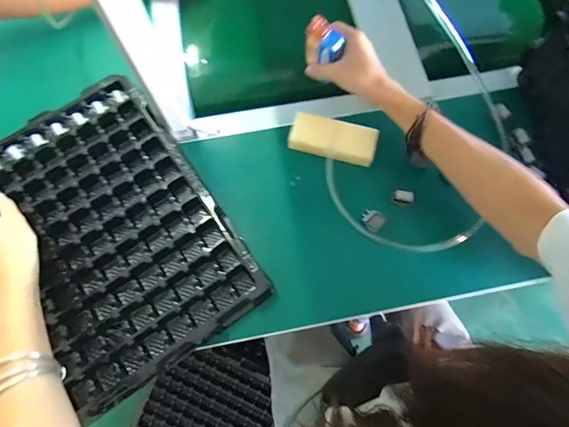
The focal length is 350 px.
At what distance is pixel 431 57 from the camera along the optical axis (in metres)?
0.648

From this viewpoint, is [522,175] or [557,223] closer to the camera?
[557,223]

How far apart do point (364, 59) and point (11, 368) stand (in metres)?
0.505

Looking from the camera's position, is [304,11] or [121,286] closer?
[121,286]

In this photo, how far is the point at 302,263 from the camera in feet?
1.604

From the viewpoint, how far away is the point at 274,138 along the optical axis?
0.528m

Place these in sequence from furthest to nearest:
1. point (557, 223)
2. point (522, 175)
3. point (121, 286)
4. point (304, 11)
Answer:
point (304, 11), point (121, 286), point (522, 175), point (557, 223)

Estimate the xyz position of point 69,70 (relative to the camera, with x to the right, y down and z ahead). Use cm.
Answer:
(-35.1, -23.4, 58.0)

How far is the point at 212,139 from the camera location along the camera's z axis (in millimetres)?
533

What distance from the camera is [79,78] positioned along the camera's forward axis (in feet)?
1.929

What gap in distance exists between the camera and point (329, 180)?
1.636 feet

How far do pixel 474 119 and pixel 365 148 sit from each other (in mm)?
180

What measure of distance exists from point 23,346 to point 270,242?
29.3cm

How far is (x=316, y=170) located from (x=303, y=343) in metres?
0.297

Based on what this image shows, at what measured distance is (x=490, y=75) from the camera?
55.9 centimetres

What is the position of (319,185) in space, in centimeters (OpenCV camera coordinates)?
(5.0, -4.0, 50.1)

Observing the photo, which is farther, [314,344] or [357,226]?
[314,344]

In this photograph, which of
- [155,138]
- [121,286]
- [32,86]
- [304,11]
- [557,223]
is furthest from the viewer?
[304,11]

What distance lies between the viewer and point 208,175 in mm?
518

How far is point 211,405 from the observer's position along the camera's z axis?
91.7 centimetres

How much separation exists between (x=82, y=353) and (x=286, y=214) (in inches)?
12.20

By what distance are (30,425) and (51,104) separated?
481 millimetres

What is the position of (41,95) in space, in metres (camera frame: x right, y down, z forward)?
(-0.390, -0.188, 0.567)
